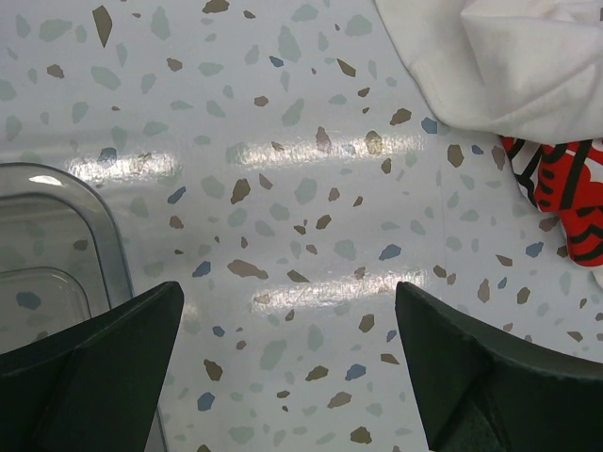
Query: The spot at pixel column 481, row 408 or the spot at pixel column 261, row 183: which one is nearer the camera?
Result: Closer: the spot at pixel column 481, row 408
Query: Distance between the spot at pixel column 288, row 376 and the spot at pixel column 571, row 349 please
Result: They're about 26.3 cm apart.
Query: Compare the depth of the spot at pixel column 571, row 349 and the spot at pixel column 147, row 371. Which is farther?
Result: The spot at pixel column 571, row 349 is farther.
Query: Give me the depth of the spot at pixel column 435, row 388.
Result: Roughly 10.4 cm from the viewpoint.
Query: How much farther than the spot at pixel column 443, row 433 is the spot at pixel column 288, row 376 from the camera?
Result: By about 19.4 cm.
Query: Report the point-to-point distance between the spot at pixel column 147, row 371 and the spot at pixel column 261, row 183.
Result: About 18.3 cm apart.
